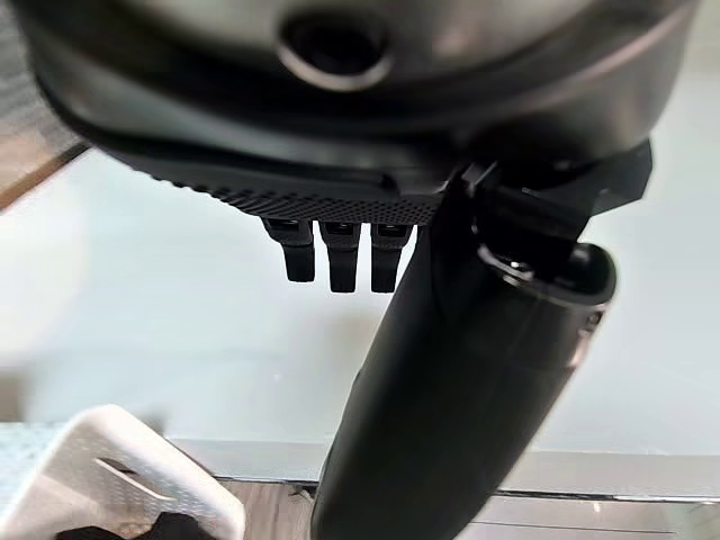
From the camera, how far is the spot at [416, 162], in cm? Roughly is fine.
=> It's about 6 centimeters away.
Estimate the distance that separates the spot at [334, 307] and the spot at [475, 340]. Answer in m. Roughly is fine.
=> 0.27 meters or so.
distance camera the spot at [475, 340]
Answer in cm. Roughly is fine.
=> Roughly 6 centimeters.
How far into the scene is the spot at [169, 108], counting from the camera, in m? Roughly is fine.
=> 0.05 meters, roughly.
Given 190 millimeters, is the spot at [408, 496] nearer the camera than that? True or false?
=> True
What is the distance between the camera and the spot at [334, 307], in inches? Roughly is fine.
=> Somewhere near 13 inches.
